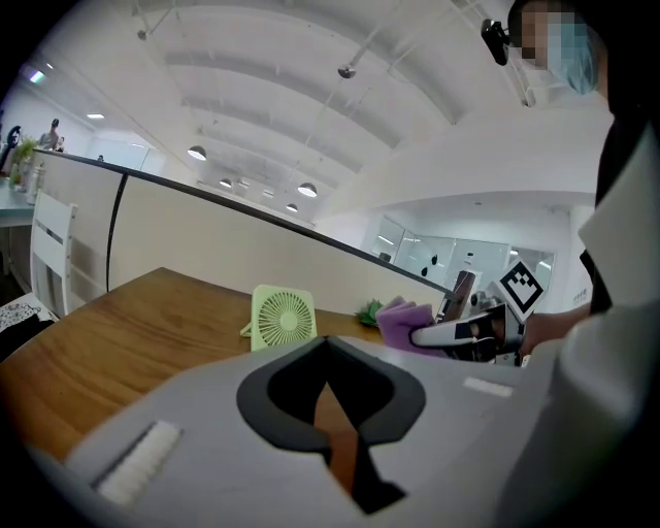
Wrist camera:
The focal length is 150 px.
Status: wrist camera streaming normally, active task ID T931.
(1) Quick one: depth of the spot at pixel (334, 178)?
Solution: 4.55 meters from the camera.
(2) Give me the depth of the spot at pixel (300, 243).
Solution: It's roughly 0.53 meters from the lens.
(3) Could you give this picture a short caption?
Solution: A wooden desk in a bright white office
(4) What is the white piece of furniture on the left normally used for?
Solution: It is a chair, so it is normally used for sitting on.
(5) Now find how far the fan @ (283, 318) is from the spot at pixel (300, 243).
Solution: Somewhere around 0.31 meters.
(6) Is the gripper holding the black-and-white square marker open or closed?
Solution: It looks closed on a piece of soft purple material.
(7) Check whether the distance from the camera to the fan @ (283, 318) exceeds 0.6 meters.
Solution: nope
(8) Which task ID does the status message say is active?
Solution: The active task ID is T931.
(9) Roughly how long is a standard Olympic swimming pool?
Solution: A standard Olympic swimming pool is 50 metres long.
